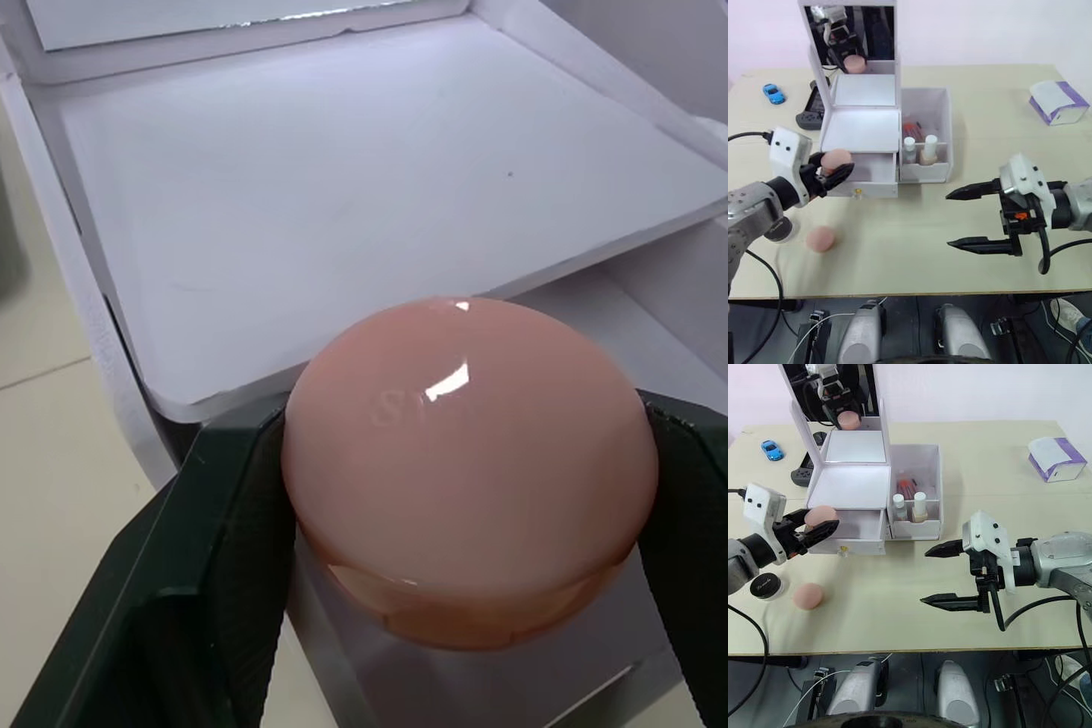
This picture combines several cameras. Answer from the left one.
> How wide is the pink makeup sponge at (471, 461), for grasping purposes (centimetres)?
About 5.4 centimetres.
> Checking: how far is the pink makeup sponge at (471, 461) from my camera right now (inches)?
Close to 3.3 inches.
